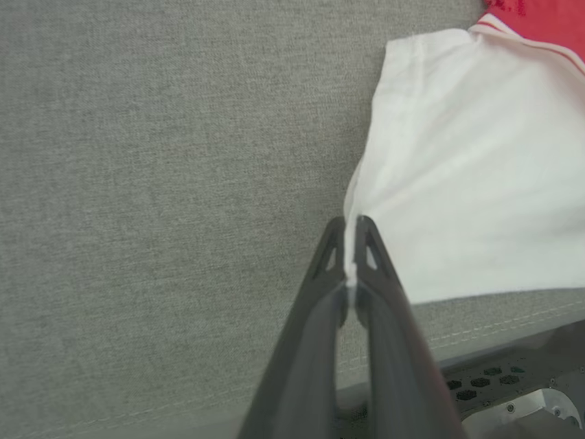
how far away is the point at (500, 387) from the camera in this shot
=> 0.373 m.
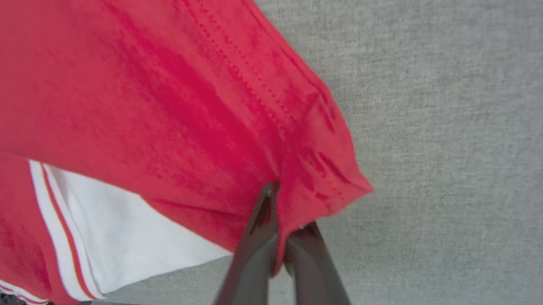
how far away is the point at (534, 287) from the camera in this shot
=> 0.130 m.
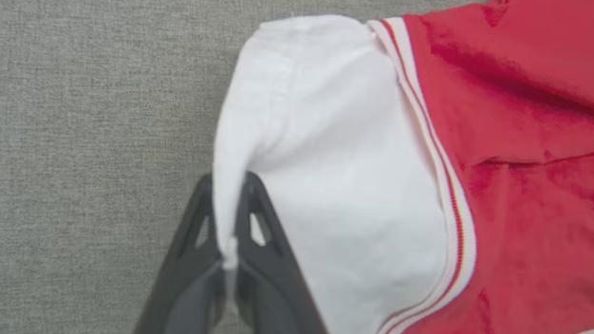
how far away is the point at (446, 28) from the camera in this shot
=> 0.238 m.
